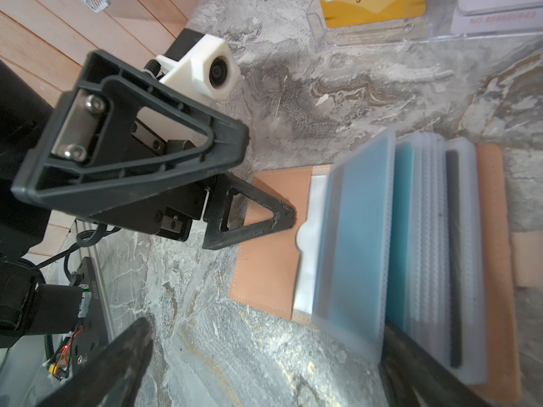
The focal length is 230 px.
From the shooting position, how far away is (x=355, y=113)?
0.18 meters

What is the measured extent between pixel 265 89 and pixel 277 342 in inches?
9.11

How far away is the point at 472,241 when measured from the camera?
96 millimetres

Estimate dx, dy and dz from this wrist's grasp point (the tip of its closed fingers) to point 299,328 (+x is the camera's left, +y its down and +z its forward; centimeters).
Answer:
(-2.4, 2.8, 5.7)

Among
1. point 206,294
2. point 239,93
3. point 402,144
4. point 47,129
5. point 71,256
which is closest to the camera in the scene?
point 47,129

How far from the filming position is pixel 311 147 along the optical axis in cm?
19.2

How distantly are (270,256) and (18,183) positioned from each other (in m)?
0.14

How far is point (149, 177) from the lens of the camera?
0.272ft

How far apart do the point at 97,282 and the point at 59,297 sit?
55 millimetres

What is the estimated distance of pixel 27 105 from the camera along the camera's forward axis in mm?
133

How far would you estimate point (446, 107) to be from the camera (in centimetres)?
14.2

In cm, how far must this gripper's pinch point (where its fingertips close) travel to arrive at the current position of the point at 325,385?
7.2

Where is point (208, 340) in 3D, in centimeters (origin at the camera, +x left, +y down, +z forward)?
(5.4, 10.9, 19.3)

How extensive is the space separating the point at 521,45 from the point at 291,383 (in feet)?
0.73

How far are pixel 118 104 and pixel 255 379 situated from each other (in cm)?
17.6

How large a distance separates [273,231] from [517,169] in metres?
0.14

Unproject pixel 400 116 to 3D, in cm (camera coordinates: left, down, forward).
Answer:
(-8.6, -5.5, 15.6)

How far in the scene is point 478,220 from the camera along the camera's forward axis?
10.0 centimetres

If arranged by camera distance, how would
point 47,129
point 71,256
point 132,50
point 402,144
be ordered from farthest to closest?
point 132,50 → point 71,256 → point 402,144 → point 47,129

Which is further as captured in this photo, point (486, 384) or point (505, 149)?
point (505, 149)

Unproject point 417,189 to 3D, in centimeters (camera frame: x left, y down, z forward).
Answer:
(-6.5, -0.6, 10.5)

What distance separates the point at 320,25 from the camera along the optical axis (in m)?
0.23

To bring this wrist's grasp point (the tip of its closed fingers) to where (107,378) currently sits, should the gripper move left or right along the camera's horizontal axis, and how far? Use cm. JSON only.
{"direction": "left", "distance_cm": 4.1}

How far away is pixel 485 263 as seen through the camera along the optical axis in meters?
0.11

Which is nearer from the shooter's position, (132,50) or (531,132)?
(531,132)

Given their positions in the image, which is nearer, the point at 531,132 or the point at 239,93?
the point at 531,132

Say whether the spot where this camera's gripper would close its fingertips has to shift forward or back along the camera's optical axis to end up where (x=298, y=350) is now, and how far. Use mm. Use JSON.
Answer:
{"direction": "forward", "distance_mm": 53}
